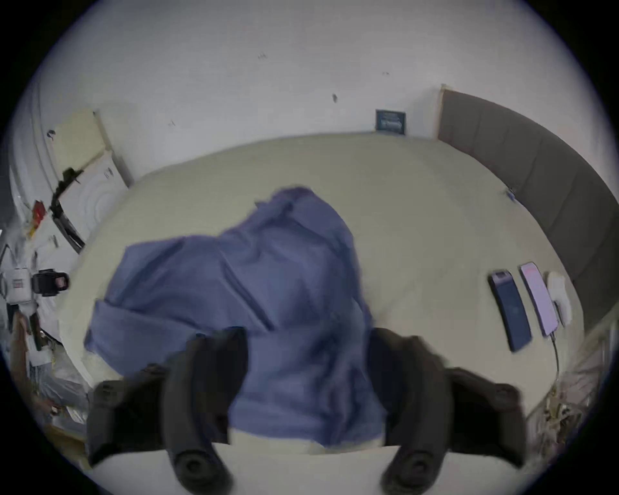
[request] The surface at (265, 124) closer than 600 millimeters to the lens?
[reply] Nope.
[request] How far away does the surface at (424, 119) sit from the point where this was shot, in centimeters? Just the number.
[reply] 74.6
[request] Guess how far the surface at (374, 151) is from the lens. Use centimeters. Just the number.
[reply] 58.2
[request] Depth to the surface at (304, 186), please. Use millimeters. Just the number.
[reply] 446
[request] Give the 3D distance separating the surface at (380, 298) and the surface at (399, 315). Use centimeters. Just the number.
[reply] 3.7
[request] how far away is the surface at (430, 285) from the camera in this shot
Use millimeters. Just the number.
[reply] 240
